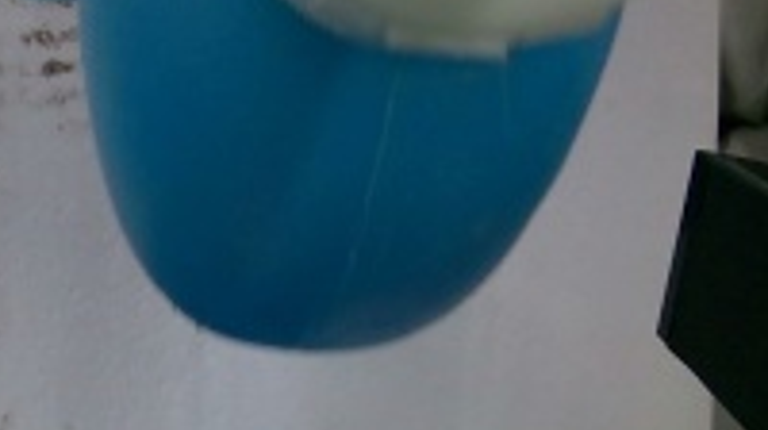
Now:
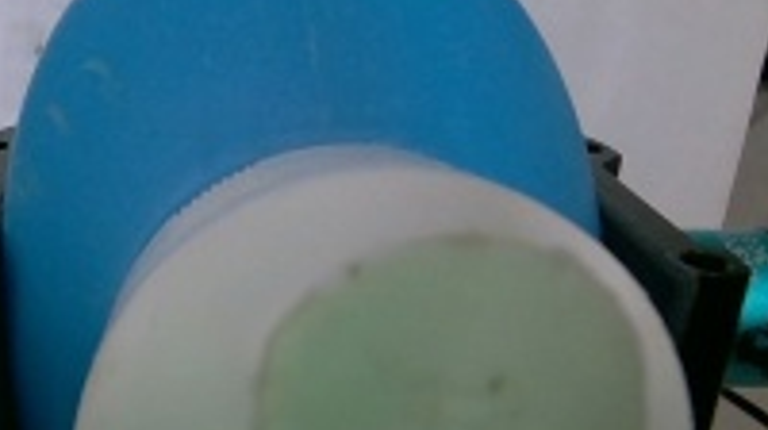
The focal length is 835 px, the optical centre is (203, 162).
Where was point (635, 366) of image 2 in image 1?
moved
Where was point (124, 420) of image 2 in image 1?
moved
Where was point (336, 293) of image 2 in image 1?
out of view
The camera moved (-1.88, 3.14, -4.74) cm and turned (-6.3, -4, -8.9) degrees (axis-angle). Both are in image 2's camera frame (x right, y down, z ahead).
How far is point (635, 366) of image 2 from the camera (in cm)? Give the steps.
Same point in image 1: it moved, so can't triangulate
Depth by eye ≈ 5.9 cm
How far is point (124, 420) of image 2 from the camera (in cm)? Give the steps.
Same point in image 1: it moved, so can't triangulate
Depth by eye ≈ 5.9 cm
